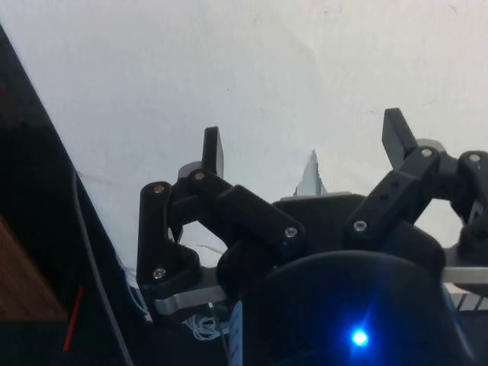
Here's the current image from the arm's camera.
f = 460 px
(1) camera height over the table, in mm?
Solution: 520 millimeters
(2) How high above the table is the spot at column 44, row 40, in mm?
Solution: 0 millimeters
